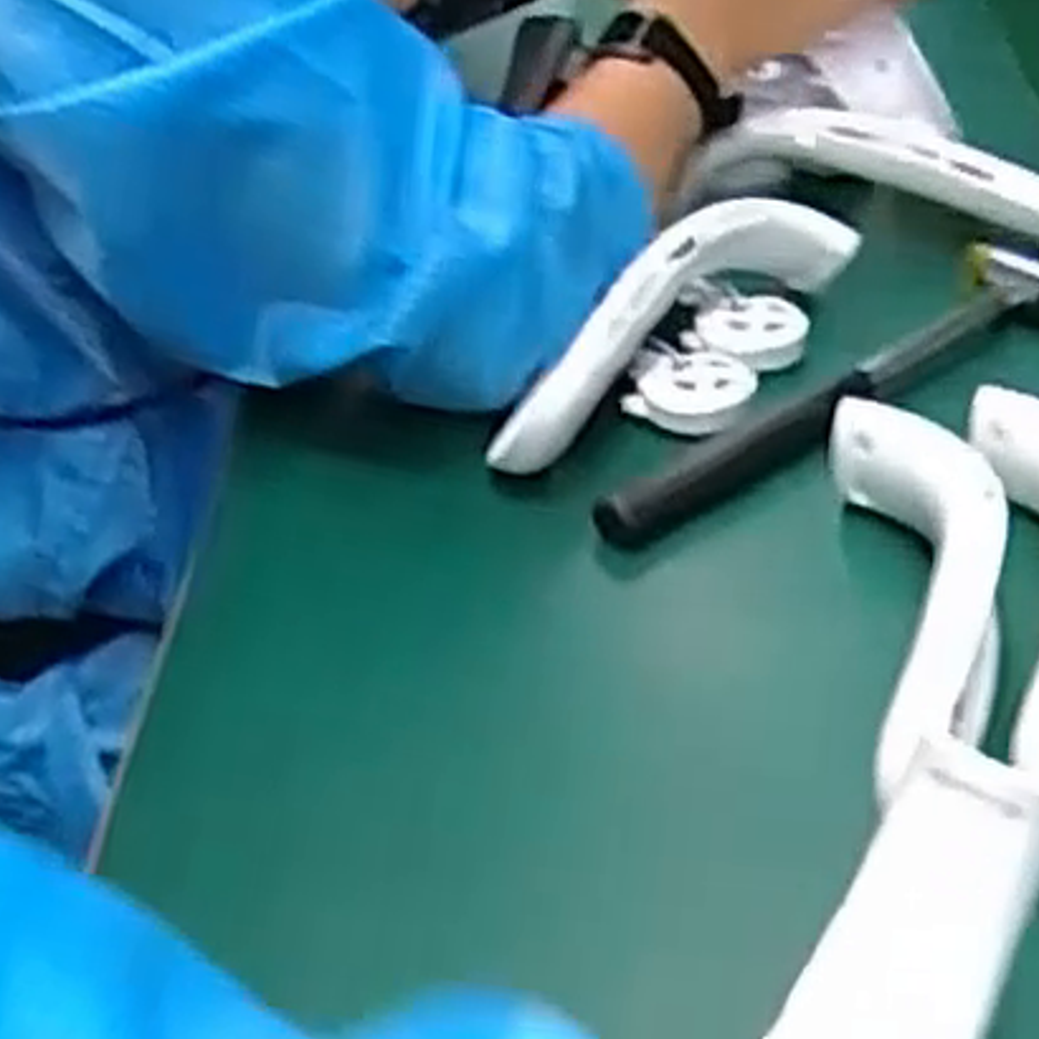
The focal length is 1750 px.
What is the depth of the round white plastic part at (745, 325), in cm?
73.0
